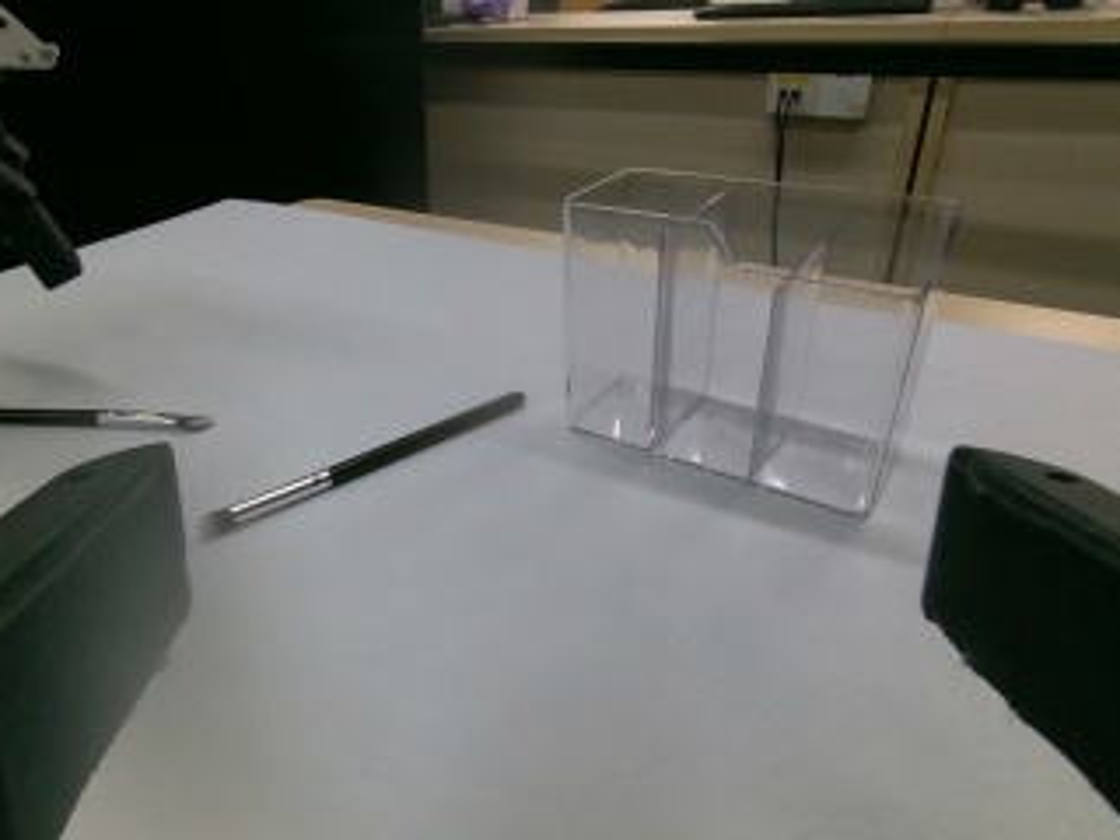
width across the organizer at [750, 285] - 0.128 meters
